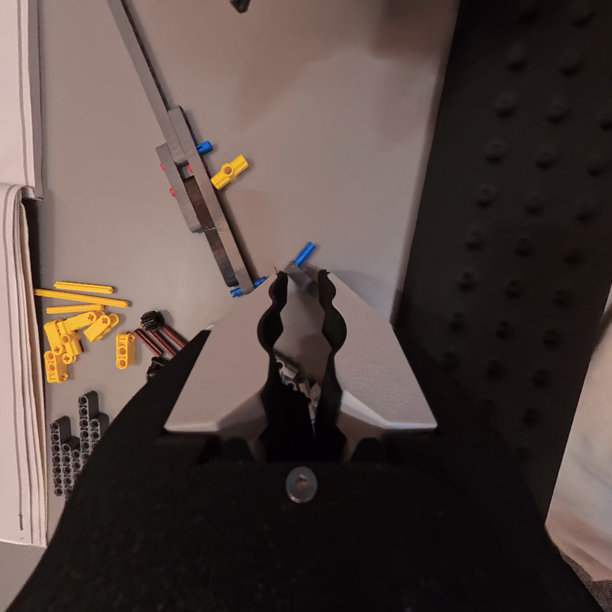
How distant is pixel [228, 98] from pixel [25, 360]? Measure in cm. about 21.6 centimetres
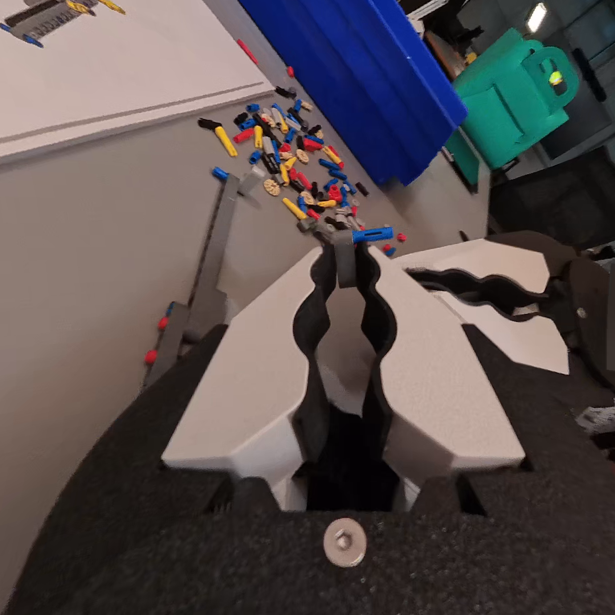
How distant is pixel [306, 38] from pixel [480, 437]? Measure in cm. about 41.1 centimetres
